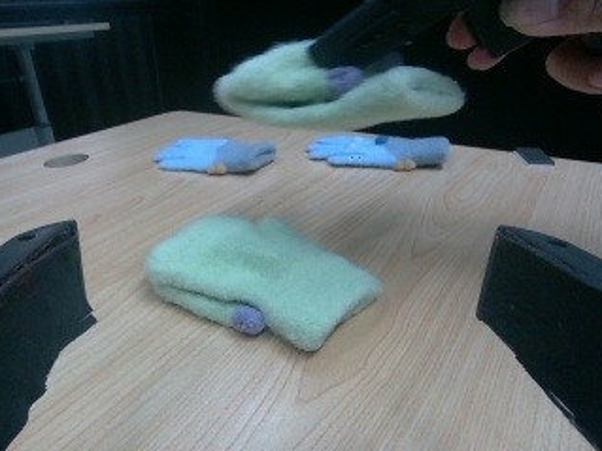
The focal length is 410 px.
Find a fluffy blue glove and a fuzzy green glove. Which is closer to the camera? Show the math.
Fluffy blue glove: pixel (214, 155), depth ≈ 41.2 cm
Fuzzy green glove: pixel (236, 268), depth ≈ 20.9 cm
Comparison: 20.9 < 41.2
Closer: fuzzy green glove
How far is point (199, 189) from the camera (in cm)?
36.0
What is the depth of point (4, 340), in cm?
6.9
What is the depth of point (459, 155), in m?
0.40
